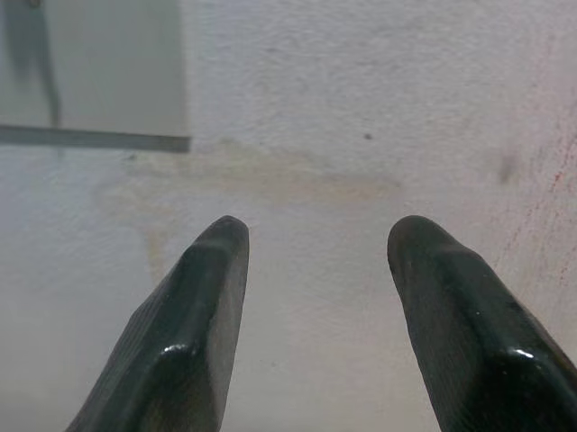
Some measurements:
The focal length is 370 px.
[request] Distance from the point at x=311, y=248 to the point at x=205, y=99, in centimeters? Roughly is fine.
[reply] around 10 centimeters
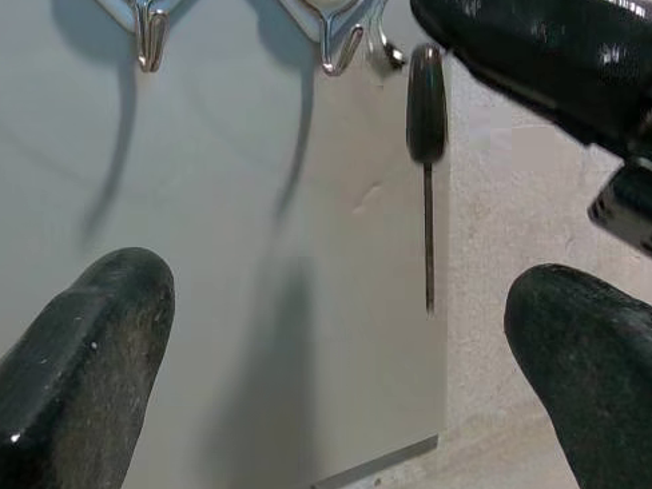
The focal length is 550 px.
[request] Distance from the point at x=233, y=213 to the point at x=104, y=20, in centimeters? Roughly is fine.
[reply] around 7 centimeters
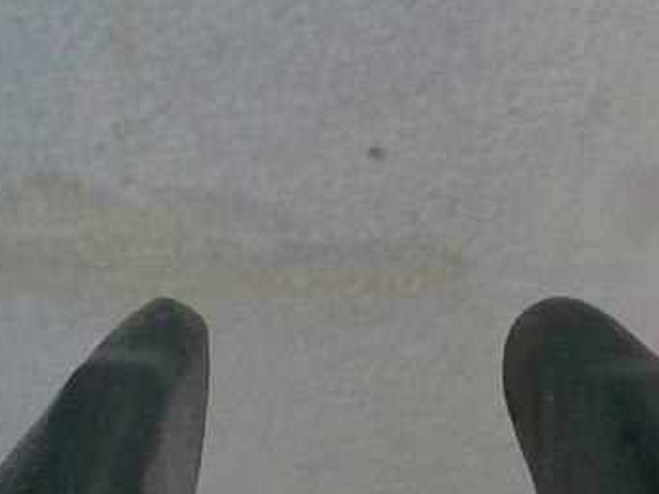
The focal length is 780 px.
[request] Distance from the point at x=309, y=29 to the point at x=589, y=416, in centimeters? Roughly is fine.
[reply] around 10 centimeters
